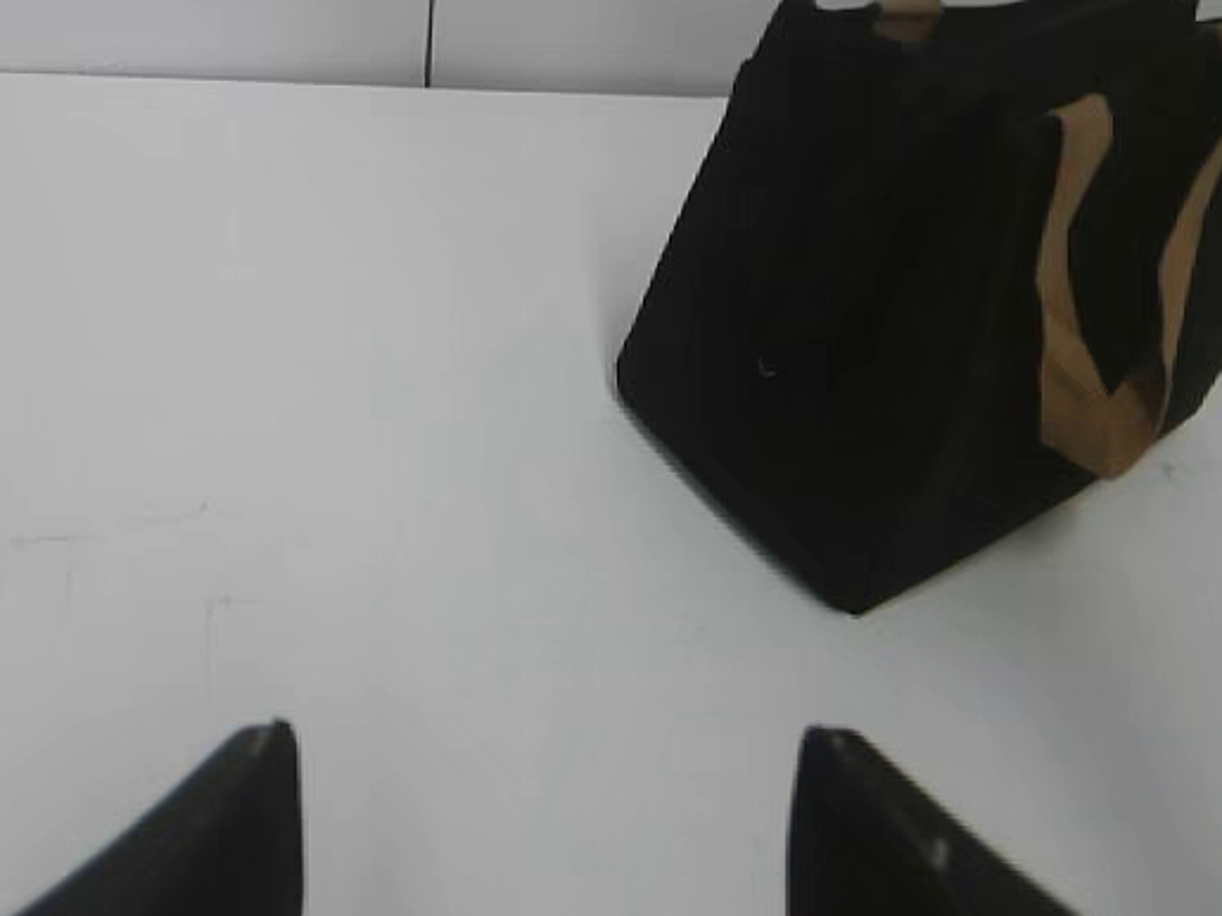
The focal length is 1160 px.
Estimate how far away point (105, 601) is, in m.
0.415
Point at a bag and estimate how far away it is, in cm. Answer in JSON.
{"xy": [966, 262], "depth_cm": 34.1}
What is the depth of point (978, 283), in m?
0.340
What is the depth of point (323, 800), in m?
0.368
